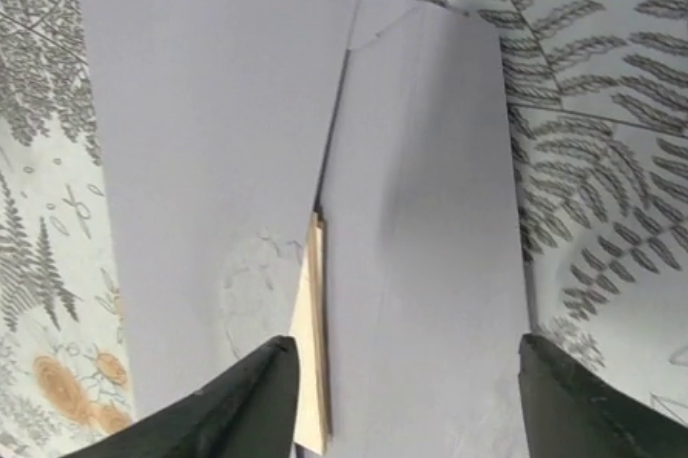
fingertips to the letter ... 6.6cm
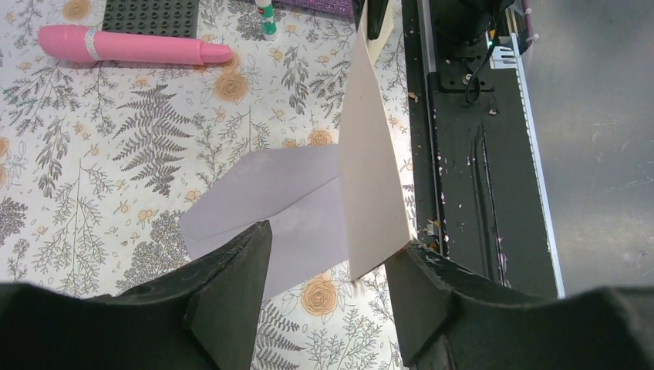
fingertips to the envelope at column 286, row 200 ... 25.0cm
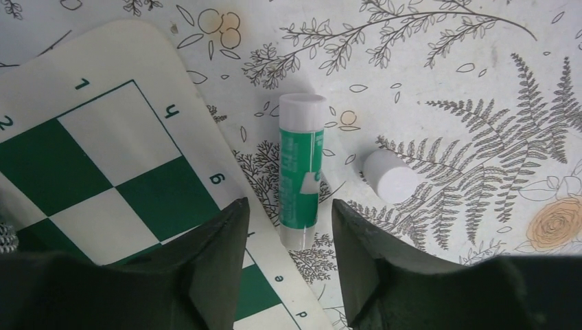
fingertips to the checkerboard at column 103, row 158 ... 8.8cm
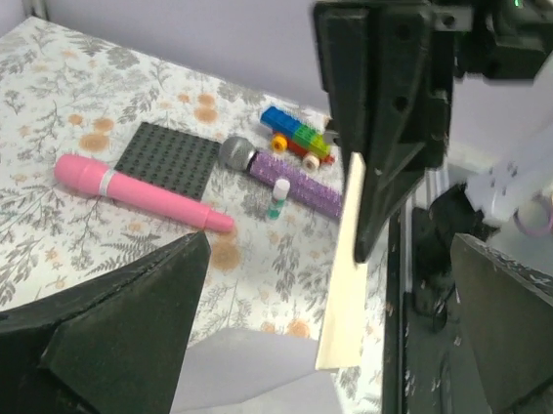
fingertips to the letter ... 5.7cm
